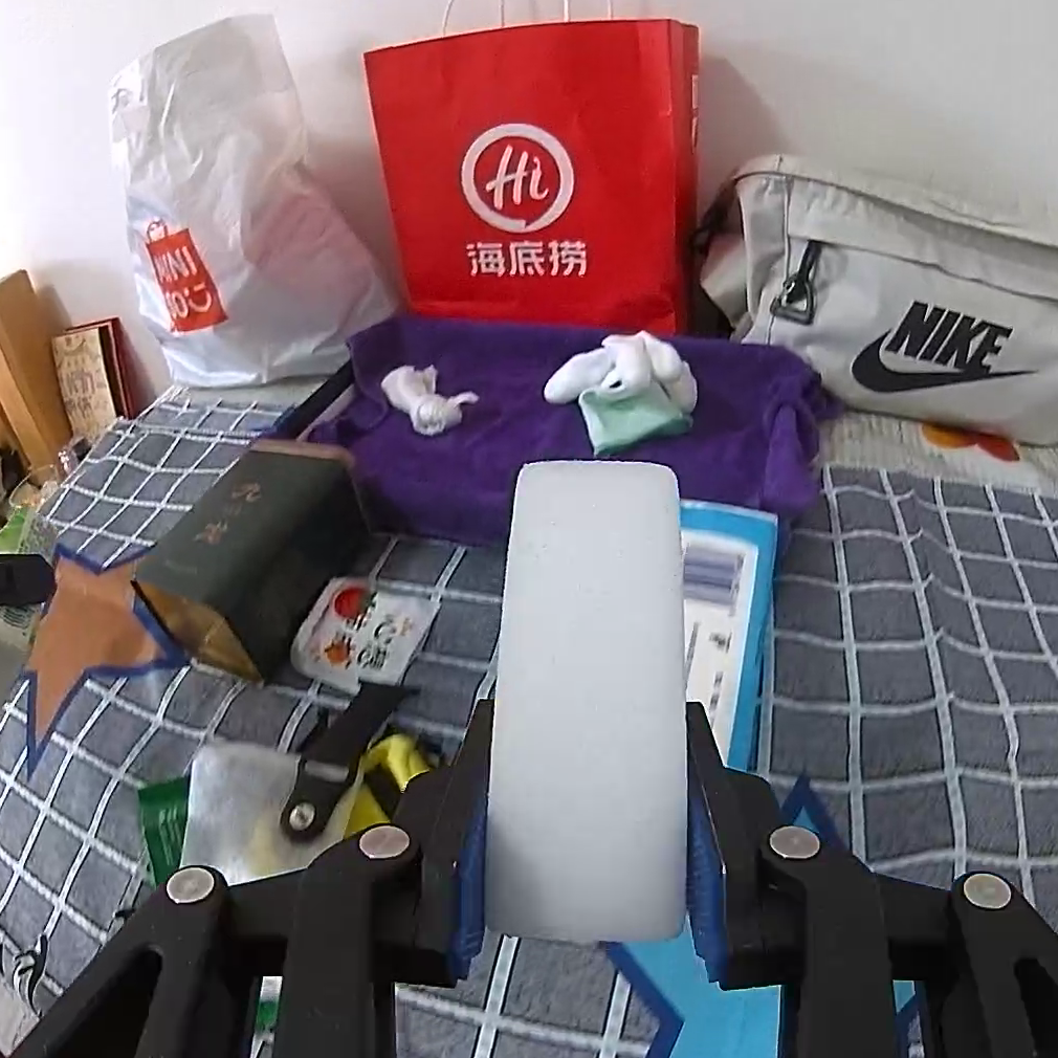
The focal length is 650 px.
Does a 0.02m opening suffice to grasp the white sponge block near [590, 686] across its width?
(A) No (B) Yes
A
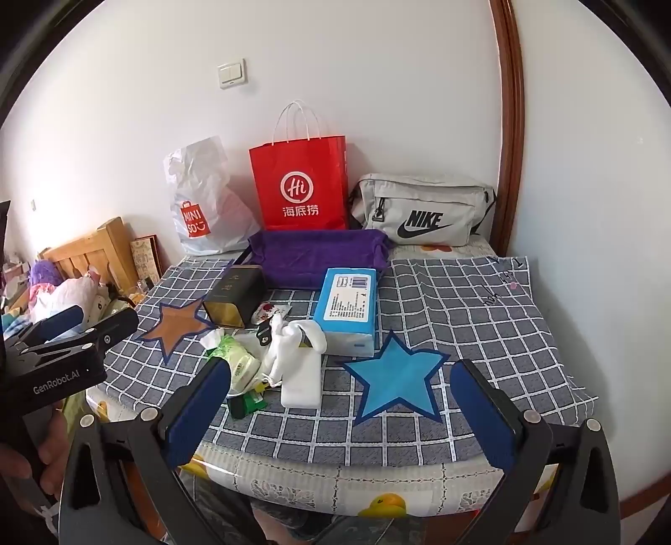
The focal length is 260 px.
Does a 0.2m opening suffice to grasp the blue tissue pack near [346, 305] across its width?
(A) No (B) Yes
B
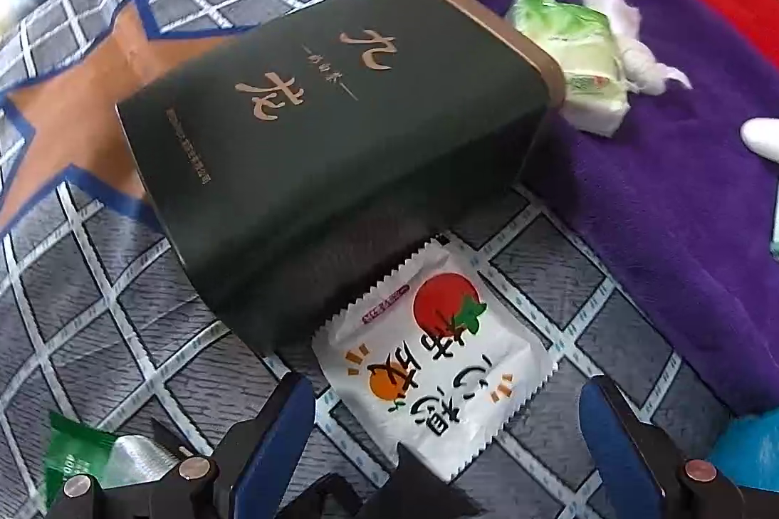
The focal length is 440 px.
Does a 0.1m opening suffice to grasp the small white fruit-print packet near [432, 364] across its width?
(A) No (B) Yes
B
